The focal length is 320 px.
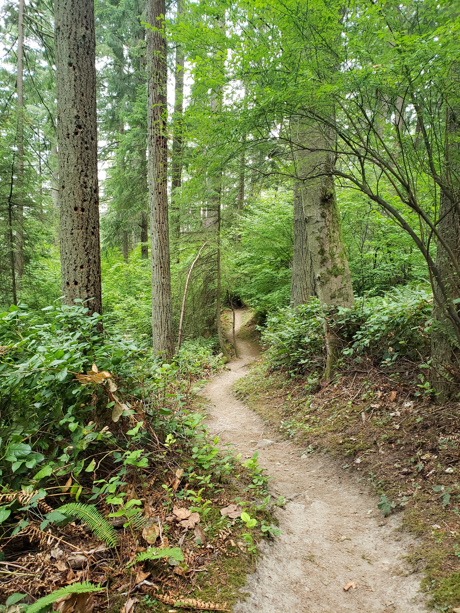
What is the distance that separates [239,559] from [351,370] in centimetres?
355

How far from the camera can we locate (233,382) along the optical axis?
9.10 metres

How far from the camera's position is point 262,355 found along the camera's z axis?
10.6 meters

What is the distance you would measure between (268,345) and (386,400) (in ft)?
19.3

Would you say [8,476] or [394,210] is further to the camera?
[394,210]

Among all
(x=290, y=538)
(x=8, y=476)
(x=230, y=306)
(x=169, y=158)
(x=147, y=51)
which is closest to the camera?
(x=8, y=476)

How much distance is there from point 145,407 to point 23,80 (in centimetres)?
1626

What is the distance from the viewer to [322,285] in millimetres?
6004

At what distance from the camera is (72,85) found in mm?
3963

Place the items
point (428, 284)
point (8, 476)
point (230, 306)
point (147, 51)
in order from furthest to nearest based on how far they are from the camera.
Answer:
point (230, 306)
point (147, 51)
point (428, 284)
point (8, 476)

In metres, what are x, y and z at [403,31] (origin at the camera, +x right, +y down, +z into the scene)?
(1.42, -2.25, 2.63)

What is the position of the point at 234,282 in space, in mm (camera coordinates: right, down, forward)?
(197, -1038, 13656)

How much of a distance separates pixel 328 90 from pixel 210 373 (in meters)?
8.85

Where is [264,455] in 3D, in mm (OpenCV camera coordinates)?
(493, 2103, 4535)

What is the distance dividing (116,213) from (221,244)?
6.90m

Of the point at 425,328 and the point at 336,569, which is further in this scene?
the point at 425,328

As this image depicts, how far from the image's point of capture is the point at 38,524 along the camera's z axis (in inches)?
81.7

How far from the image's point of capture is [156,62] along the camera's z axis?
8062mm

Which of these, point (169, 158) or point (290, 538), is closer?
point (290, 538)

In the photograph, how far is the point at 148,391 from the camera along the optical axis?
348 cm

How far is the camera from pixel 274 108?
3172 mm

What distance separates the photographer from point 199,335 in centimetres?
1388

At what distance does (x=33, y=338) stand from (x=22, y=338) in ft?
0.94
